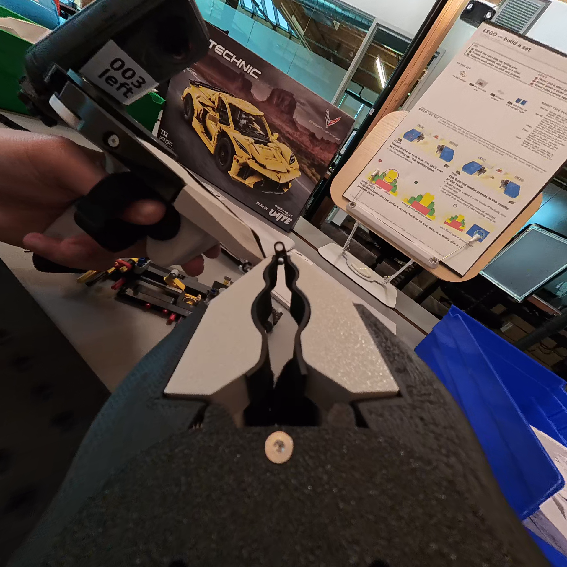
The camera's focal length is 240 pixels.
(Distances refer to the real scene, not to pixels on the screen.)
> How far apart, point to point, are the spot at pixel (x=132, y=373) and the spot at pixel (x=6, y=483)? A rough figure will do.
Roughly 10 cm.
> How far off is the spot at pixel (x=384, y=27) from whoever took this picture? A rough figure will do.
That's 302 cm.
> Depth to the spot at pixel (x=503, y=444), please. A rough figure will do.
The camera is 21 cm from the spot at pixel (x=503, y=444).
> how far apart the spot at pixel (x=503, y=444) and the spot at pixel (x=298, y=99)
A rough figure will do.
It's about 59 cm.
> Is the spot at pixel (x=515, y=3) or the spot at pixel (x=354, y=92) the nearer one?
The spot at pixel (x=515, y=3).
> Find the depth of the spot at pixel (x=132, y=373). A rough figure will do.
Around 7 cm.
> Estimate depth: the spot at pixel (x=6, y=483). A rough figure will do.
The spot at pixel (x=6, y=483) sits about 10 cm away.
> i need the depth for the spot at pixel (x=298, y=99)
A rough figure will do.
That's 47 cm.
